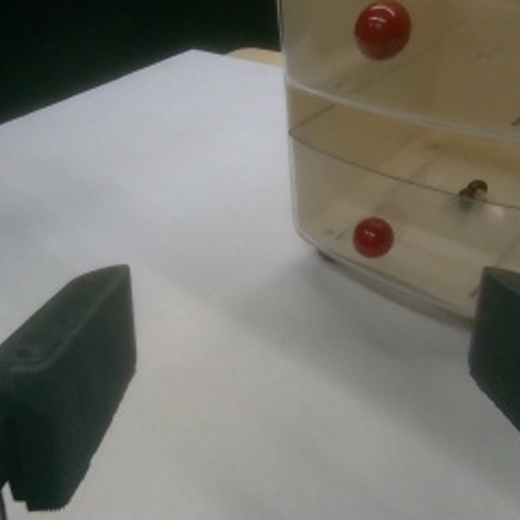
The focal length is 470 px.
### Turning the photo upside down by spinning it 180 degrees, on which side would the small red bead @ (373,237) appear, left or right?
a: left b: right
a

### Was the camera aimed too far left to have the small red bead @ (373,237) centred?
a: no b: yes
b

